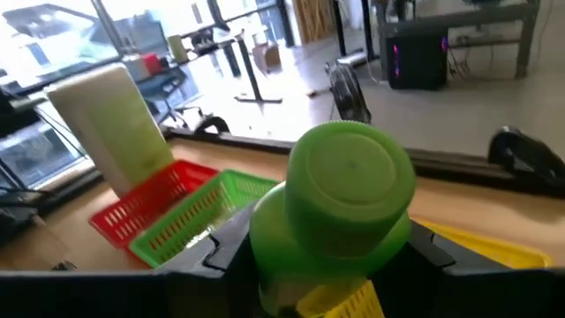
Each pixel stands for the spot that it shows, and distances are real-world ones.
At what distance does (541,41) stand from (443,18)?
1.229 meters

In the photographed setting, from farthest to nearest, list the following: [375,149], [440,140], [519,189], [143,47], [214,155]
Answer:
[143,47], [440,140], [214,155], [519,189], [375,149]

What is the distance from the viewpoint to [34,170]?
2744mm

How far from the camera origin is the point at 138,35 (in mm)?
3180

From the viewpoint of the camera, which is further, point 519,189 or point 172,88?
point 172,88

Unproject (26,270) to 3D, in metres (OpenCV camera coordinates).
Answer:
(-0.375, 0.161, 0.405)

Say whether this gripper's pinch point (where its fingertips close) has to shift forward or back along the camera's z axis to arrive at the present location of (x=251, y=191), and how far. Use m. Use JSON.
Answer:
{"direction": "forward", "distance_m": 0.265}

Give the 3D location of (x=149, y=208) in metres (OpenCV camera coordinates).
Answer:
(-0.208, 0.075, 0.428)

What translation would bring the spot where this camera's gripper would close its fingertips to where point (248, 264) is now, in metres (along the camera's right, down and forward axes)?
(-0.021, 0.010, -0.033)

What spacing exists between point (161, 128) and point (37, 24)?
3029 mm

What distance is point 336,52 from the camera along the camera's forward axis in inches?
162.53

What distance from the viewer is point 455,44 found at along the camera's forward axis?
265.4 centimetres

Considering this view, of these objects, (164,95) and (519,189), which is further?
(164,95)

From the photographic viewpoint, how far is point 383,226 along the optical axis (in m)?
0.056

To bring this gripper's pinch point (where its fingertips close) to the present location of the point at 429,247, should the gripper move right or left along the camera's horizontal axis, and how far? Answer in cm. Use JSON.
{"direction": "right", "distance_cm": 2.2}

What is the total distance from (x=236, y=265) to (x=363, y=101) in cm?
210.3

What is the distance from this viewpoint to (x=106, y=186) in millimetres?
575

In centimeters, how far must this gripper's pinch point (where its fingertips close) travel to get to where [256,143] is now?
44.2

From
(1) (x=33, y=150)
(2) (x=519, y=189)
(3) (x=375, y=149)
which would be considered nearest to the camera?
(3) (x=375, y=149)

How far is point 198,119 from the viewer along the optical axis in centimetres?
332.4

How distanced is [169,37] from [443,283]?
2657 mm

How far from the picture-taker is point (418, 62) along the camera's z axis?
8.427 feet

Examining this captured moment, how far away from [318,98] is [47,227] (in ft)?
8.655

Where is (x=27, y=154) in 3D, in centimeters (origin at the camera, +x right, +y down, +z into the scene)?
(-248.4, -4.0, 269.8)

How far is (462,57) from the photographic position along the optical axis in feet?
9.241

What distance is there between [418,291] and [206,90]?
4057 millimetres

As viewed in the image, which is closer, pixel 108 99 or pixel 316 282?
pixel 316 282
